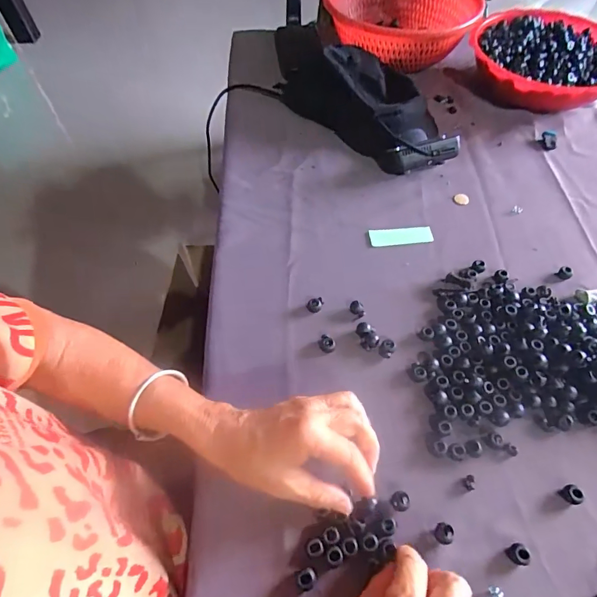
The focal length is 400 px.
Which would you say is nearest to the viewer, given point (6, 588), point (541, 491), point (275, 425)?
point (6, 588)

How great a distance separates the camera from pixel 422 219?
507 mm

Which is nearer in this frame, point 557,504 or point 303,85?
point 557,504

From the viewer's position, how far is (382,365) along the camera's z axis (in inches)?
15.84

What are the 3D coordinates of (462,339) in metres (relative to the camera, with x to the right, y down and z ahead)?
(0.171, 0.043, 0.403)

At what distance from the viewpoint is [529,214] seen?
504 mm

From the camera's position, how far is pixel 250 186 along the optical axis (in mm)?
552

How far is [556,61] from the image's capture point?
575mm

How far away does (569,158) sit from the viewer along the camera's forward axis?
558 millimetres

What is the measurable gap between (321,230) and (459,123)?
0.309 meters

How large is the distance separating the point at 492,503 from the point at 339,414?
0.156 metres

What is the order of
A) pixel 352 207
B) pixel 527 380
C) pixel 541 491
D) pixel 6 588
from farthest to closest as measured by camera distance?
pixel 352 207 → pixel 527 380 → pixel 541 491 → pixel 6 588

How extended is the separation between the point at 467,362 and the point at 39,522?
355mm

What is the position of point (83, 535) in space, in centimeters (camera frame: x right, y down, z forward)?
(-12.7, 14.2, 24.6)

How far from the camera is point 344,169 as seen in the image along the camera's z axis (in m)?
0.568

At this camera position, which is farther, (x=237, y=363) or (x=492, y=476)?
(x=237, y=363)

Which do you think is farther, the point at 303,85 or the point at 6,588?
the point at 303,85

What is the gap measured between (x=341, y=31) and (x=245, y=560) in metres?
0.718

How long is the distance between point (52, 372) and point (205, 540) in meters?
0.180

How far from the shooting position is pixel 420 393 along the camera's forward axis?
0.383 meters

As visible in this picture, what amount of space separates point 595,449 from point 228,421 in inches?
12.88

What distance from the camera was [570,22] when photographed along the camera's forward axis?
0.613m

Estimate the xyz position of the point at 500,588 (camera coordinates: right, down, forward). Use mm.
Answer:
(156, 224, 295)
